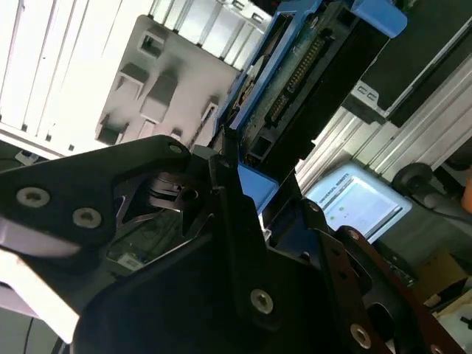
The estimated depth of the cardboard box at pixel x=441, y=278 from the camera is 74 inches.
